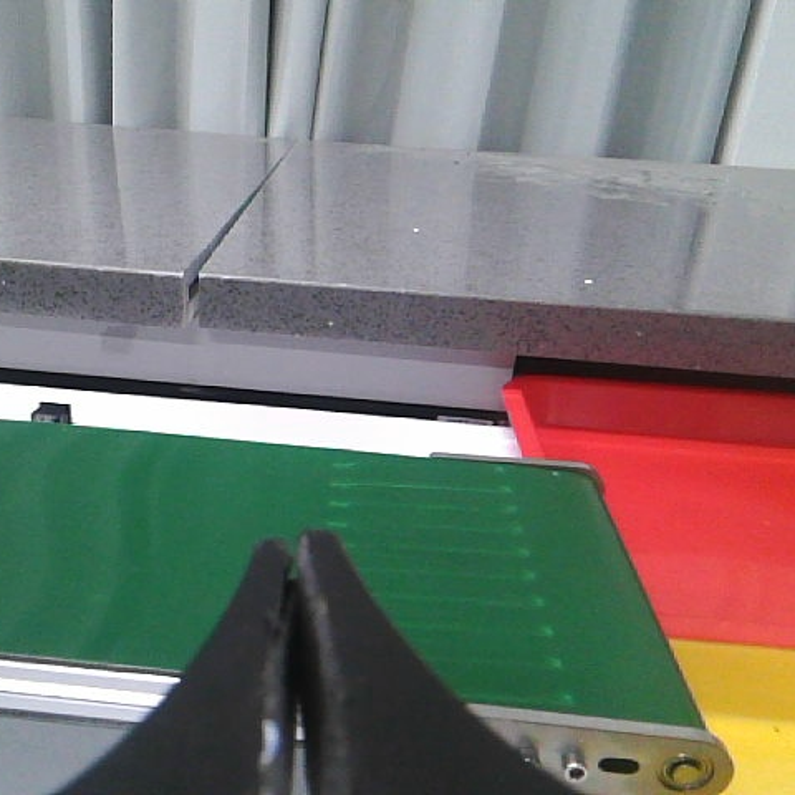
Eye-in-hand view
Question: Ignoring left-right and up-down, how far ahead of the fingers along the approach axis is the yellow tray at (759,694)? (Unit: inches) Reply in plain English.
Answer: 6.9 inches forward.

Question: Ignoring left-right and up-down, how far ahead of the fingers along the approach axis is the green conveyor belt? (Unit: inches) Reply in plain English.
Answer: 6.8 inches forward.

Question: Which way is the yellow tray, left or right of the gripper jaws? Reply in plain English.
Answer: Easy: right.

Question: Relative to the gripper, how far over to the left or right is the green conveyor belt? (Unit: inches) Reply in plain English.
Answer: Roughly 3.5 inches left.

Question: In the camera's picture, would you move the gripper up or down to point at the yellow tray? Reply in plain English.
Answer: Looks like down.

